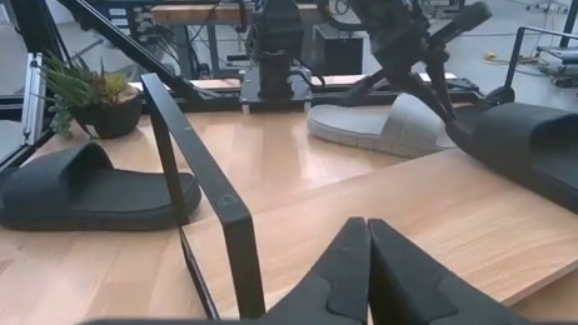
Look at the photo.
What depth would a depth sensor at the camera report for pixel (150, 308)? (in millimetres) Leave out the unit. 336
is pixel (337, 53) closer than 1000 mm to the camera no
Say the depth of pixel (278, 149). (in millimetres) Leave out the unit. 585
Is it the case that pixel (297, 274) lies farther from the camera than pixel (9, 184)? no
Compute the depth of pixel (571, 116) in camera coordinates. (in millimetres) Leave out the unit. 378
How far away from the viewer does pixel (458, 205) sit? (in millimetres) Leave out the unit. 364
